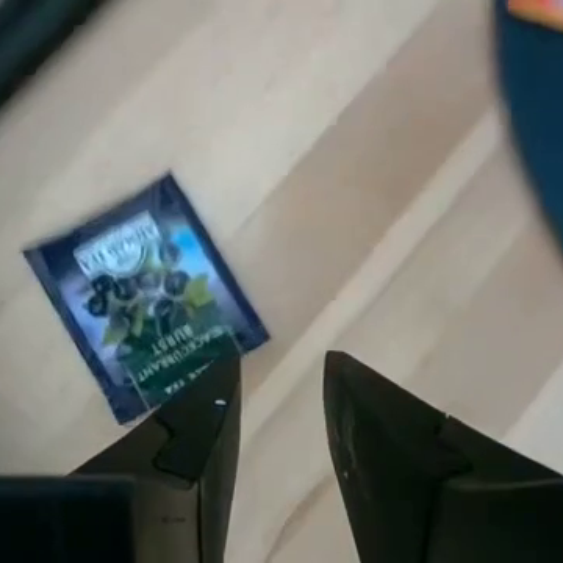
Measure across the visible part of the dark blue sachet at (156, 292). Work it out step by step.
Actual span ≈ 6.6 cm
Opposite edges: (73, 340), (221, 256)
Span in pixels = sqrt((221 - 73)^2 + (340 - 256)^2) = 170 px
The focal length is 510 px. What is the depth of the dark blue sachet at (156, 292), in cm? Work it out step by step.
Distance = focal length * actual span / span in pixels = 510 * 6.6 / 170 = 19.8 cm
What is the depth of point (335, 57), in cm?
21.4
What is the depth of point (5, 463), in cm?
18.8
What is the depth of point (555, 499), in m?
0.040
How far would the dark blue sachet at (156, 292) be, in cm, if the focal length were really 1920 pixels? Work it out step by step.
Distance = focal length * actual span / span in pixels = 1920 * 6.6 / 170 = 74.5 cm
